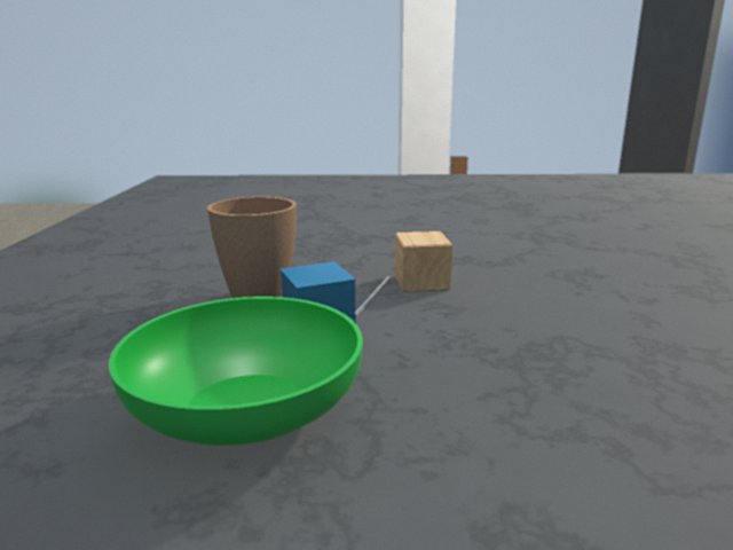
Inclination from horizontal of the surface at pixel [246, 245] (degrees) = 83
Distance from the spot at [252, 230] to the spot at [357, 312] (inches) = 3.5
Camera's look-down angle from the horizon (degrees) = 19
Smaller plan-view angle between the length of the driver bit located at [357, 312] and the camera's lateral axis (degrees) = 71
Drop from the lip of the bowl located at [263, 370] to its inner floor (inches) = 1.3
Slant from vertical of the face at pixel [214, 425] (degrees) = 10
